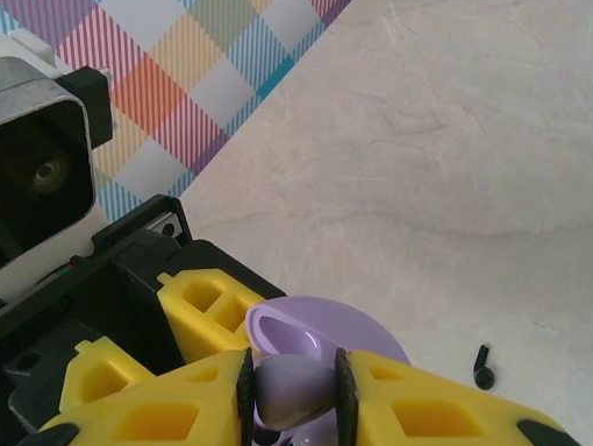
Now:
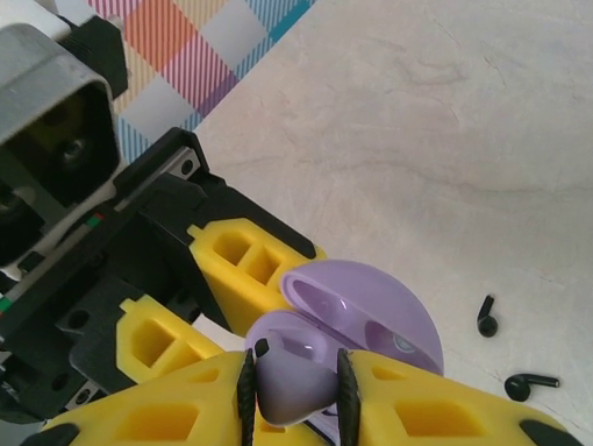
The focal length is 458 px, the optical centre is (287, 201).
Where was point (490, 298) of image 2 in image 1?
[484, 348]
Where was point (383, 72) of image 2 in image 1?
[366, 124]
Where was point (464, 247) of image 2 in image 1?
[455, 295]
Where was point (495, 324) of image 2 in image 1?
[492, 375]
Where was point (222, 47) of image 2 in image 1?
[212, 107]
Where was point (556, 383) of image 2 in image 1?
hidden
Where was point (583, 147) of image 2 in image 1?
[563, 188]
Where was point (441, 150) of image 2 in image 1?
[426, 198]
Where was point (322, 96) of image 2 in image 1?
[309, 150]
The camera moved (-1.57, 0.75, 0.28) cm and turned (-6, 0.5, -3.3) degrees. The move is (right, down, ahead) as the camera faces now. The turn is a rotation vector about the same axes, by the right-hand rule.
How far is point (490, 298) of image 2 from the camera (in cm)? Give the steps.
Match in image 1: (484, 348)
Lens distortion: small
Corrected for the turn = (484, 348) rotated by (6, -0.5, 3.3) degrees = (467, 307)
Parallax in x = 467 − 490 = -23 px
Pixels from centre = 467 − 287 = 180 px
Depth = (focal length × move right − pixels from centre × move ahead) / parallax = (458 × (-1.57) − 180 × 0.28) / (-23) = (-719.06 − 50.4) / (-23) = -769.46 / (-23) = 33.5 cm
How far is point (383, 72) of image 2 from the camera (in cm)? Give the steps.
Match in image 1: (366, 124)
Lens distortion: small
Corrected for the turn = (366, 124) rotated by (6, -0.5, 3.3) degrees = (369, 79)
Parallax in x = 369 − 383 = -14 px
Pixels from centre = 369 − 287 = 82 px
Depth = (focal length × move right − pixels from centre × move ahead) / parallax = (458 × (-1.57) − 82 × 0.28) / (-14) = (-719.06 − 22.96) / (-14) = -742.02 / (-14) = 53.0 cm
